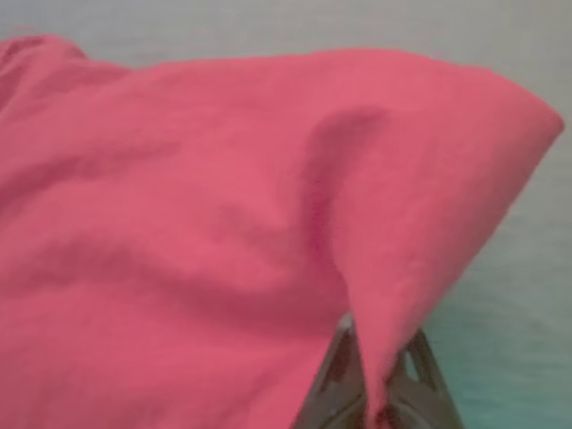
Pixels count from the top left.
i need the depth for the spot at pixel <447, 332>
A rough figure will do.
Somewhere near 6 inches.
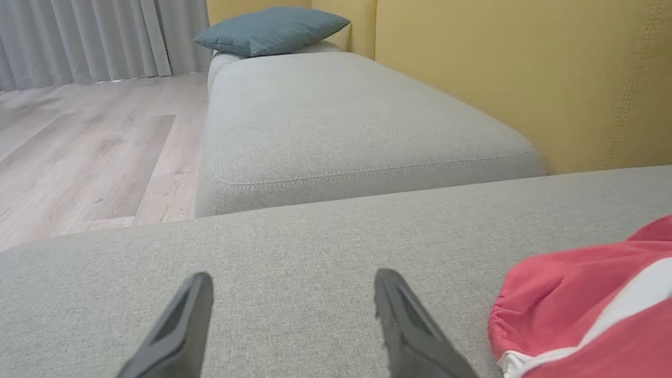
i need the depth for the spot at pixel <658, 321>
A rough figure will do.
Somewhere near 7 inches.
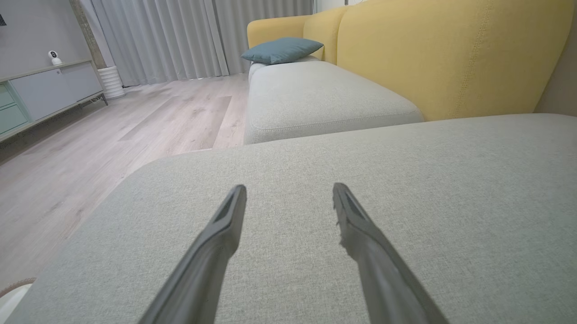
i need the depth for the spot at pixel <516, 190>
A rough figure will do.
Somewhere near 10 inches.
